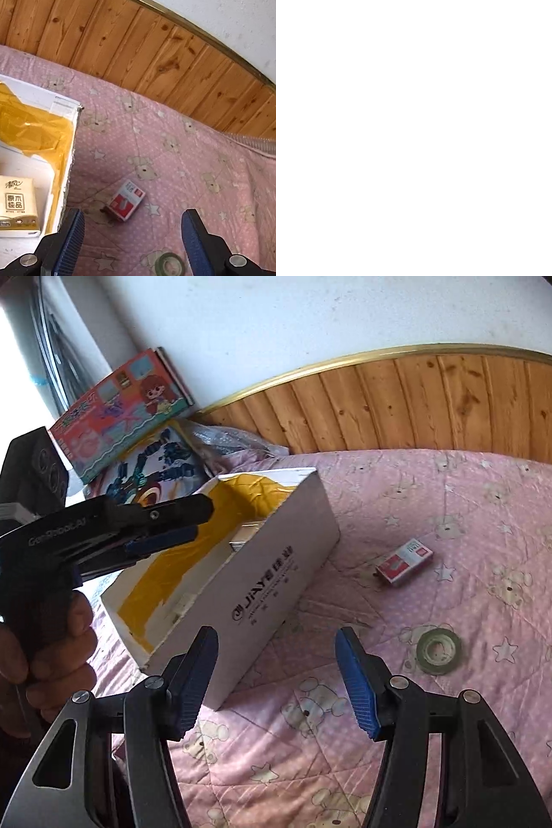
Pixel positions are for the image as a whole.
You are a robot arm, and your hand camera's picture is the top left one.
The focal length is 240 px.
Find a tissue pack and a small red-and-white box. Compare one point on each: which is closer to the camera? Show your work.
Tissue pack: pixel (15, 205), depth ≈ 24.7 cm
Small red-and-white box: pixel (126, 202), depth ≈ 34.7 cm
Compare the depths: 24.7 < 34.7
Closer to the camera: tissue pack
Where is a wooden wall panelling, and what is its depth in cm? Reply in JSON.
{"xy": [95, 23], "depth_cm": 48.5}
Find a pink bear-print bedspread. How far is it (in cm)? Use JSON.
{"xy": [211, 174], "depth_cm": 53.6}
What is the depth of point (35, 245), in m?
0.253
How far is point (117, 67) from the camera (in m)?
0.566
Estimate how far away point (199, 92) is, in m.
0.622
